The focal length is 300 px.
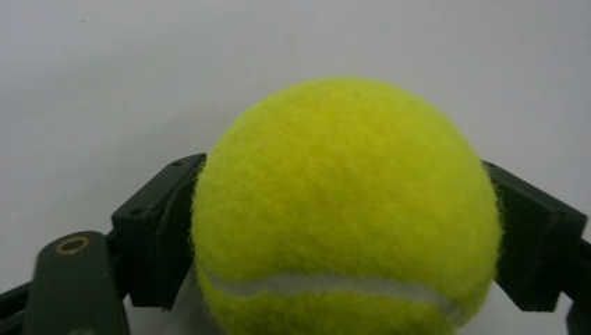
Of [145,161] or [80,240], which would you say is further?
[145,161]

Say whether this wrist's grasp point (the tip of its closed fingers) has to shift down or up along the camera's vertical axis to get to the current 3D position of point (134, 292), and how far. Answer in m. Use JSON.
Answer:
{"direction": "down", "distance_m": 0.022}

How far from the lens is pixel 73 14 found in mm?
121

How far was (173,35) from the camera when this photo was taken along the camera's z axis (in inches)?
4.88

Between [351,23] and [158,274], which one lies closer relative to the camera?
[158,274]

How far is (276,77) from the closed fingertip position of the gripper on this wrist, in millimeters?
48

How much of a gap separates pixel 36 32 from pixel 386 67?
0.466 ft

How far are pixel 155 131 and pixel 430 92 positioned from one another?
11.5 centimetres

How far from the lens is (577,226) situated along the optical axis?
0.216 ft

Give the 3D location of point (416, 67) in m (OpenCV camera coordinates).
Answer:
(0.055, -0.045, 0.136)

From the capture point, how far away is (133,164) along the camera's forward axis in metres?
0.105

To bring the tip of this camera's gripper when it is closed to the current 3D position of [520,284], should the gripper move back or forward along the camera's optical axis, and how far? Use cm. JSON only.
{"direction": "back", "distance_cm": 3.8}

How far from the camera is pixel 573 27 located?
0.161m

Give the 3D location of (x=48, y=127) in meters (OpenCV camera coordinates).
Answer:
(-0.086, -0.014, 0.105)

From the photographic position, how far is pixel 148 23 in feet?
0.408

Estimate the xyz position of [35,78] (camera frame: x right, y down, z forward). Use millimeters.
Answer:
(-95, -32, 110)

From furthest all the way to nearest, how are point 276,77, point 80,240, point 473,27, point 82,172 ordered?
point 473,27, point 276,77, point 82,172, point 80,240

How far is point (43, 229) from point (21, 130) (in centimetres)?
3.7

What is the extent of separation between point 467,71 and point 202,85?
0.120 meters

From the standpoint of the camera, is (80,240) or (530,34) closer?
(80,240)

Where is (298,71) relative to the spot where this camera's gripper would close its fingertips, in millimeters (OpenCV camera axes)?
(-9, -47, 14)

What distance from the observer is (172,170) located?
82 millimetres

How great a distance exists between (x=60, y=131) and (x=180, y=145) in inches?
1.62

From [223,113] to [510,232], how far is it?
9.8 centimetres

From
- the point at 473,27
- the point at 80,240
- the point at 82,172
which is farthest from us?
the point at 473,27

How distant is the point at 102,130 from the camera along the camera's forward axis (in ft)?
0.351

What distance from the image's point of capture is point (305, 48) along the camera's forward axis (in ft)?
0.430
